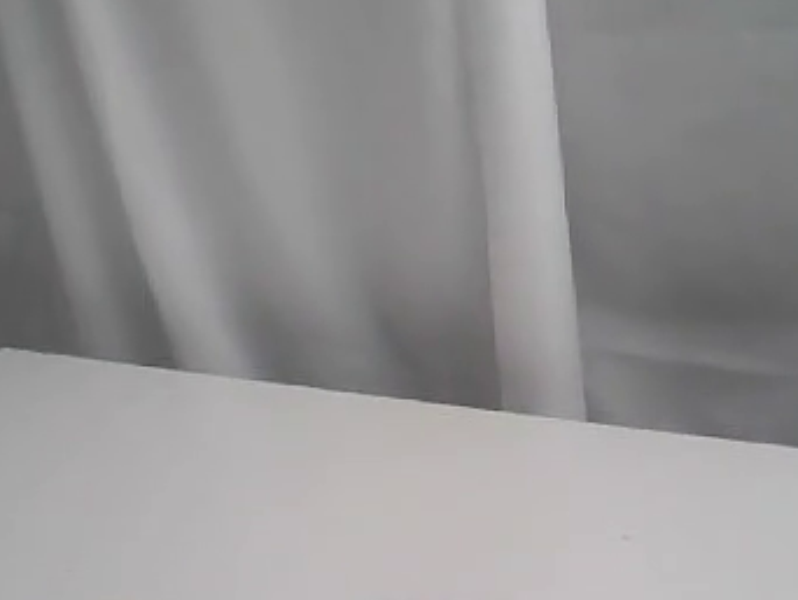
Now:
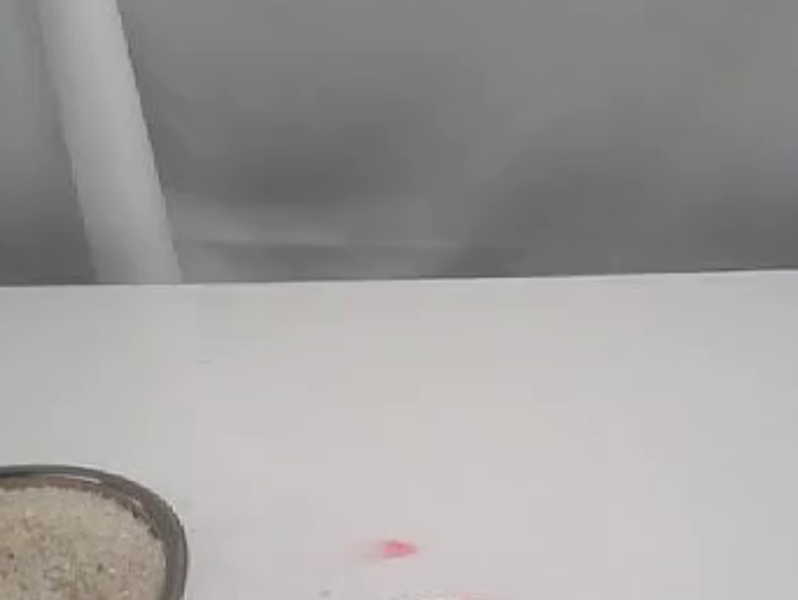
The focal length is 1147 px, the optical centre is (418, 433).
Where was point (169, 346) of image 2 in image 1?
[584, 506]
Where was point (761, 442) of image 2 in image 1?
out of view
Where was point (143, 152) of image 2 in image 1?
[565, 271]
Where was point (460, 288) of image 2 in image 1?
out of view
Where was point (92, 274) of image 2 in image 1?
[497, 377]
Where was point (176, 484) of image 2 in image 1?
out of view
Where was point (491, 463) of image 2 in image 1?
out of view
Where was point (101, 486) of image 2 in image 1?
out of view
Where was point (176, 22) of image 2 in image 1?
[615, 137]
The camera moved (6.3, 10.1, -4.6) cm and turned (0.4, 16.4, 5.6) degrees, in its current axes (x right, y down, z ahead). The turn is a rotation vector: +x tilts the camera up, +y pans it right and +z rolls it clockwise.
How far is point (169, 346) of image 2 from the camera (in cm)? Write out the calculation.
Same point in image 1: (584, 506)
Lens distortion: small
Corrected for the turn = (584, 506) rotated by (-0.4, -16.4, -5.6) degrees = (261, 514)
Disparity in y = 514 - 346 = 168 px
Pixels from centre = 514 - 433 = 81 px
Depth = (focal length × move down - pixels from centre × move ahead) / disparity = (1147 × 10.1 - 81 × (-4.6)) / 168 = (11584.7 - (-372.6)) / 168 = 11957.3 / 168 = 71.2 cm
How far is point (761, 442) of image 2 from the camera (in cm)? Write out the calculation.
Same point in image 1: out of view, so can't triangulate
Depth by eye ≈ 52.4 cm
